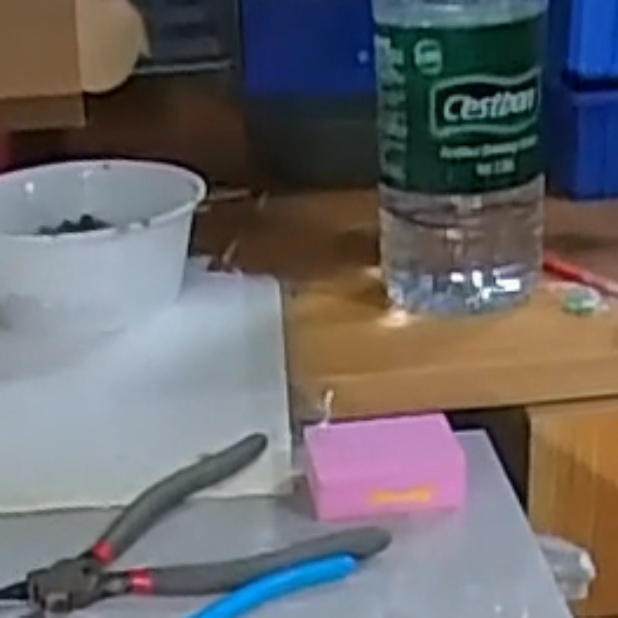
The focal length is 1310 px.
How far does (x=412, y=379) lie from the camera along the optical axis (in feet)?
2.536

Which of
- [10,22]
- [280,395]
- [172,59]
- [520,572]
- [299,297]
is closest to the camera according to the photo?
[520,572]

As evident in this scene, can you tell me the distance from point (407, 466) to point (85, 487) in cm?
16.9

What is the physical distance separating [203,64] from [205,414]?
64.1 centimetres

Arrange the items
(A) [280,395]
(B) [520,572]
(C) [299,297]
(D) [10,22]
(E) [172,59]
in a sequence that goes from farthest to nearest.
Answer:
1. (E) [172,59]
2. (D) [10,22]
3. (C) [299,297]
4. (A) [280,395]
5. (B) [520,572]

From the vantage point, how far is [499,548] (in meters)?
0.597

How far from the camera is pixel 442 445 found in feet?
2.144

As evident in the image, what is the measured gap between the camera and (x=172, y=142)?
3.870 ft

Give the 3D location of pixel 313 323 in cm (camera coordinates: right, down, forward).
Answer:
(0.3, 0.9, 83.7)

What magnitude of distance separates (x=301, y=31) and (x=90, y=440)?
0.379 m

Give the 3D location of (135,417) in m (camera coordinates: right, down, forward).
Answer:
(-0.096, 0.059, 0.718)

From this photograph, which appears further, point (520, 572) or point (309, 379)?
point (309, 379)

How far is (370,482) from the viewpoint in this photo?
0.627m

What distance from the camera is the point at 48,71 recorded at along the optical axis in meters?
1.105

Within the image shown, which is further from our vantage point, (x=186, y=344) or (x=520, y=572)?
(x=186, y=344)

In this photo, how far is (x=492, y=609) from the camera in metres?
0.549

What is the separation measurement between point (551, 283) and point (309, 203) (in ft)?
0.912

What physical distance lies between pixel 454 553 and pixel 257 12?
502mm

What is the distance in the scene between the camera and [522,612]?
0.548m

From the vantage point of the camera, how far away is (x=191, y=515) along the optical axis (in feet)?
2.075

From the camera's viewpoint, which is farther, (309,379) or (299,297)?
(299,297)

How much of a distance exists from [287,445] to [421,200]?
0.213m

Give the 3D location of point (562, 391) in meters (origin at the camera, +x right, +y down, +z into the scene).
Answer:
(0.149, 0.049, 0.779)
